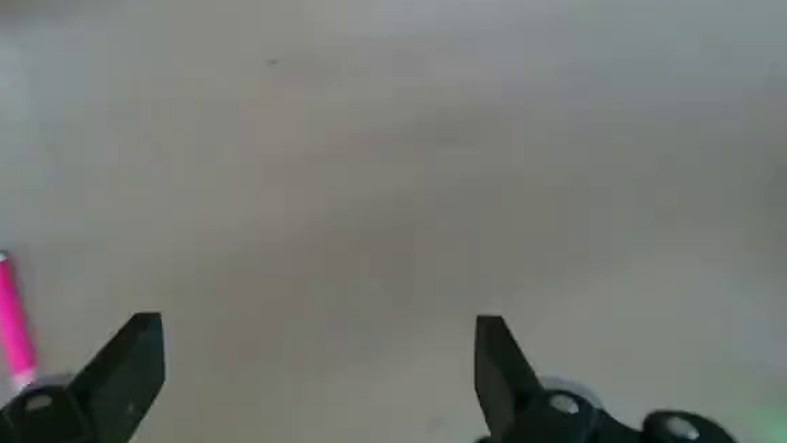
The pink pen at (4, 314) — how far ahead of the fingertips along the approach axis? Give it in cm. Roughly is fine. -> The axial distance from the jaws to the pink pen at (4, 314) is 23 centimeters.
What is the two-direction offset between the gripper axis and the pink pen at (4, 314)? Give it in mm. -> The in-plane displacement from the gripper axis to the pink pen at (4, 314) amounts to 263 millimeters left and 108 millimeters down.
